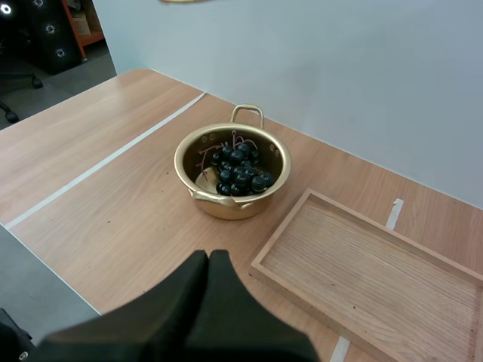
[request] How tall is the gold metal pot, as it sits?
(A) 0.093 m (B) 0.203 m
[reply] A
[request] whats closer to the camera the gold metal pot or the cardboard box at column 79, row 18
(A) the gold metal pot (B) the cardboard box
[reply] A
